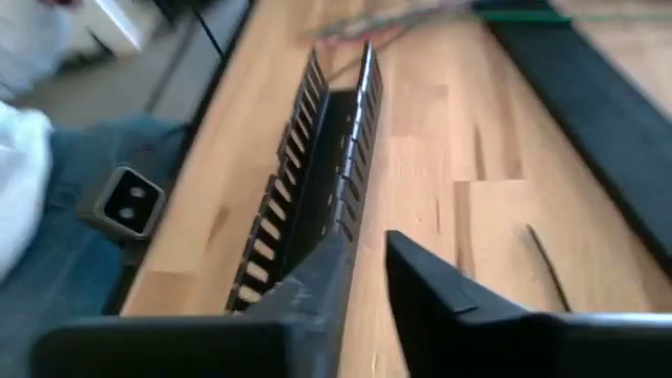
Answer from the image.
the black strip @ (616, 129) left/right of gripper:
right
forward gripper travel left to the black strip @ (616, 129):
4.3 inches
